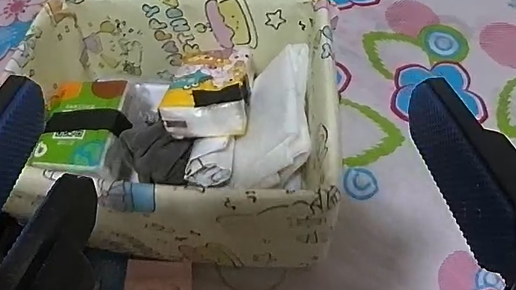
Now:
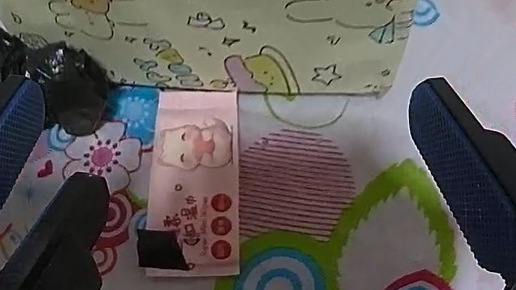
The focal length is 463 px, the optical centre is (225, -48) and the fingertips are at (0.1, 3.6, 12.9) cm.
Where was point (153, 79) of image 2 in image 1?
[122, 250]
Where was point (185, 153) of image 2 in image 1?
out of view
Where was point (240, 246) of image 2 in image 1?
out of view
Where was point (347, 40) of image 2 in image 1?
[278, 241]
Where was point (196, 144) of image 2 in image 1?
out of view
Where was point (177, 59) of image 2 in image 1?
[139, 243]
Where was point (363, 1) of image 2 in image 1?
[286, 225]
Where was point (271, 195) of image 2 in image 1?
out of view
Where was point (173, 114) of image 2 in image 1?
[138, 279]
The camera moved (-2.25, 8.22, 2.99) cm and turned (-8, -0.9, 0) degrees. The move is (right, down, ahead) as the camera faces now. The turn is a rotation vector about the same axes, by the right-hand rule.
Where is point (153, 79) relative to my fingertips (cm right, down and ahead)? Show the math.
In image 1: (122, 250)
Lens distortion: too large to triangulate
Depth by eye ≈ 22.7 cm
Right of the camera ≈ -3.7 cm
Down from the camera ≈ 6.4 cm
Offset = (right, down, depth) − fingertips = (-3.7, 6.4, 22.7) − (0.1, 3.6, 12.9) = (-3.8, 2.8, 9.8) cm
If I closed now, would that point be between the fingertips? no
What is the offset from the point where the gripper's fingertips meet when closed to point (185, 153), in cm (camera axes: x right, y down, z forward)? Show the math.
In image 1: out of view, so can't triangulate
Depth by eye ≈ 19.8 cm
Right of the camera ≈ -1.9 cm
Down from the camera ≈ 9.2 cm
Offset = (right, down, depth) − fingertips = (-1.9, 9.2, 19.8) − (0.1, 3.6, 12.9) = (-2.0, 5.6, 6.9) cm
If I closed now, would that point be between the fingertips? no
